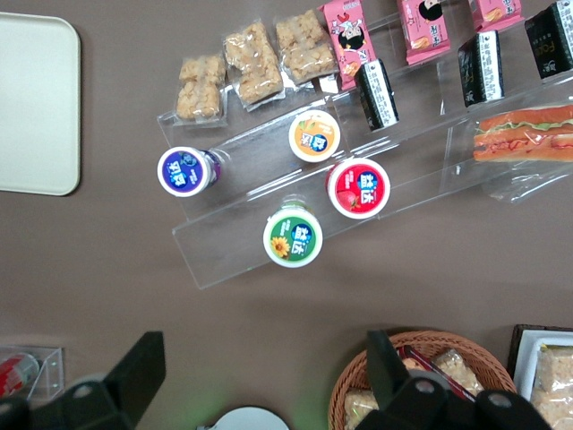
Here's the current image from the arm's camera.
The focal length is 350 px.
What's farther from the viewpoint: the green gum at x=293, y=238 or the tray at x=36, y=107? the tray
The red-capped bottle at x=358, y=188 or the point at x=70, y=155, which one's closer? the red-capped bottle at x=358, y=188
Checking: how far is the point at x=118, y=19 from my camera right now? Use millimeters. 515 mm
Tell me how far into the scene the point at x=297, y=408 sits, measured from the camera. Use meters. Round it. 0.60 m
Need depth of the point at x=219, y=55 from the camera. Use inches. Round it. 20 in
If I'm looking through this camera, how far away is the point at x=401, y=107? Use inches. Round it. 20 in
